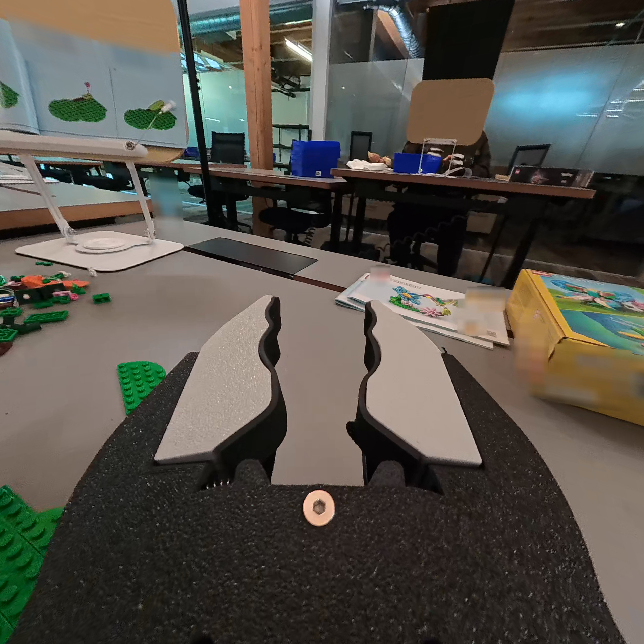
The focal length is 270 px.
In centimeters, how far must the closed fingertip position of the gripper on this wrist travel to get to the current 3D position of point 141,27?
54.0

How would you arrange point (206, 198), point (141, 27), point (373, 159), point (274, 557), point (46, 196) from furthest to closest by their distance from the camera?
point (206, 198)
point (373, 159)
point (46, 196)
point (141, 27)
point (274, 557)

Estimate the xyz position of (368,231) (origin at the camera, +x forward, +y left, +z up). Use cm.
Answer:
(346.4, -60.0, 115.5)

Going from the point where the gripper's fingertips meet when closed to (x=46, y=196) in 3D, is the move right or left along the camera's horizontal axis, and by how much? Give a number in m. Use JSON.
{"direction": "left", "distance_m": 0.460}

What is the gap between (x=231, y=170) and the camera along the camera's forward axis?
6.566ft

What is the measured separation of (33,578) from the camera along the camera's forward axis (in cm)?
11.6

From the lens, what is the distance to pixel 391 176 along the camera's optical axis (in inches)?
55.28

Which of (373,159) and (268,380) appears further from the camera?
(373,159)

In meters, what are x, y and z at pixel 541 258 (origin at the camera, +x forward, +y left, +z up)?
(3.211, -2.613, 0.755)

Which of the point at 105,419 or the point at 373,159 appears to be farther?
the point at 373,159

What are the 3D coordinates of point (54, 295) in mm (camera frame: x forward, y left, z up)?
(328, 325, 32)

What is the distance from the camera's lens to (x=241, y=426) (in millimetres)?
68

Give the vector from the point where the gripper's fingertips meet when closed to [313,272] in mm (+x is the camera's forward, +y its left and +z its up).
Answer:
(321, 15, 74)

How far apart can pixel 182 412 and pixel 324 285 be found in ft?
1.189

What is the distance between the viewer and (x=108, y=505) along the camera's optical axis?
5.3cm

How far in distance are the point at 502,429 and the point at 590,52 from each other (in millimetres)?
4017

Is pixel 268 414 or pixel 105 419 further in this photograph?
pixel 105 419

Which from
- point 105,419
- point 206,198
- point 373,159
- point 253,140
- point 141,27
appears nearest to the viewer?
point 105,419

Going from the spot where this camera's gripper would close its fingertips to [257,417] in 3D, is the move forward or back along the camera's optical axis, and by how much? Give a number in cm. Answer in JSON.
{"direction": "back", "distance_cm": 7.3}

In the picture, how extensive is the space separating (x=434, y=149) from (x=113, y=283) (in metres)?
1.680

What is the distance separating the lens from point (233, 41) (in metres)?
4.159

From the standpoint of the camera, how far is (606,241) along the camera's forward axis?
2.903m

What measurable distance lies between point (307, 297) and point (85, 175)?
4326mm

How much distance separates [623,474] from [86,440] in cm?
36.0

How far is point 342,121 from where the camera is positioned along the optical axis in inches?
134.49

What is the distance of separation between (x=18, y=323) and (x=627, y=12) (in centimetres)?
424.8

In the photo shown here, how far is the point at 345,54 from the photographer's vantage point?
3.207 metres
